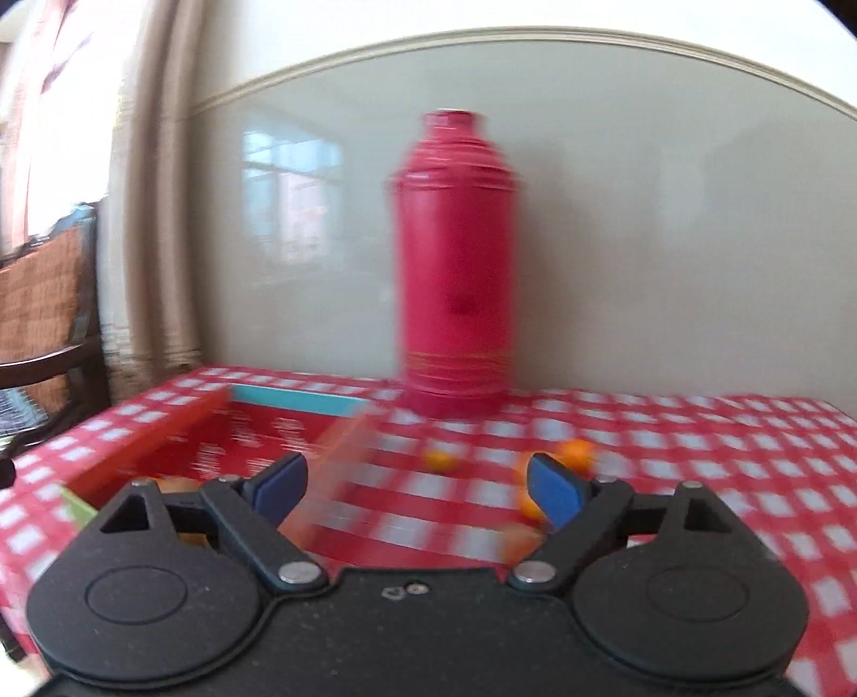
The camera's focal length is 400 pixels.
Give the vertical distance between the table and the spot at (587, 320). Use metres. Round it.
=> Approximately 0.09m
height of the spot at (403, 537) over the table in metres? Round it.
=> Approximately 0.00m
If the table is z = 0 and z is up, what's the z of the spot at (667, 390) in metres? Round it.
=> Approximately 0.00m
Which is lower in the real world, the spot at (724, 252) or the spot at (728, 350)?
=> The spot at (728, 350)
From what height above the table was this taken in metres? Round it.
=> Approximately 0.20m
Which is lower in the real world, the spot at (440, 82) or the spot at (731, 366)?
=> The spot at (731, 366)
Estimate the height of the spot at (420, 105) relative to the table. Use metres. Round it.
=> Approximately 0.42m
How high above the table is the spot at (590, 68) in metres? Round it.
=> Approximately 0.48m
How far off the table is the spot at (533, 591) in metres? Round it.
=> Approximately 0.15m
